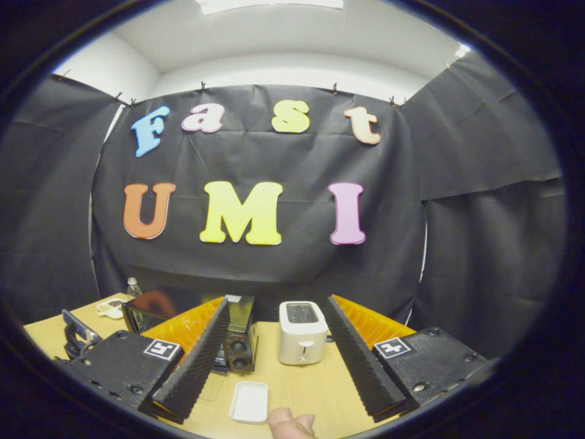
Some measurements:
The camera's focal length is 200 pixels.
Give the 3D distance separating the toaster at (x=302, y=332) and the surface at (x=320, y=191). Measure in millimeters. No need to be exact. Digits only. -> 656
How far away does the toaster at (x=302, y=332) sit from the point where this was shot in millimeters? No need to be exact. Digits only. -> 418
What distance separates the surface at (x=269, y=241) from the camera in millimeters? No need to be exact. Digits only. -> 822
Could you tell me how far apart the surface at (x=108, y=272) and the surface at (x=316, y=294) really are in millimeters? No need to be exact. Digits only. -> 1131
